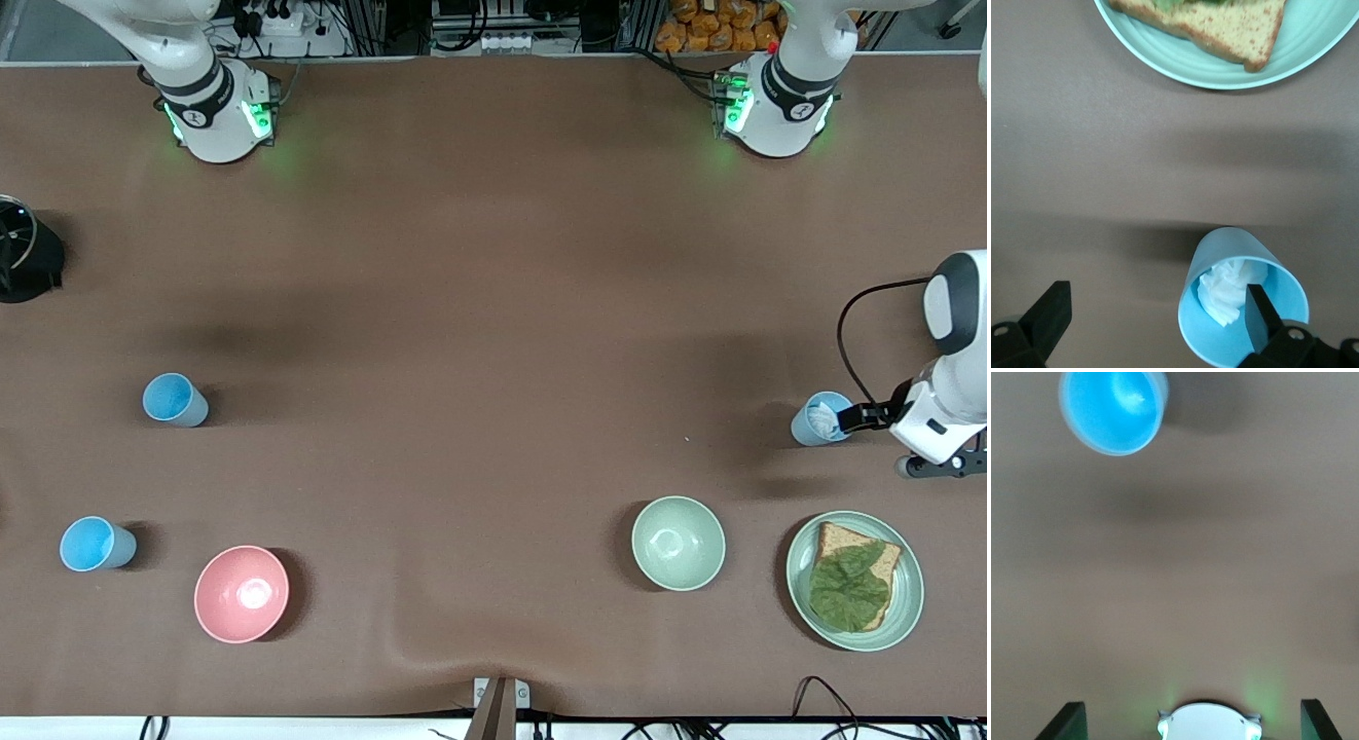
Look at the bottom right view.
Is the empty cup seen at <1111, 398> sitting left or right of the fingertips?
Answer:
left
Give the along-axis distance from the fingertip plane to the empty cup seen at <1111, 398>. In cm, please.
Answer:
20.3 centimetres
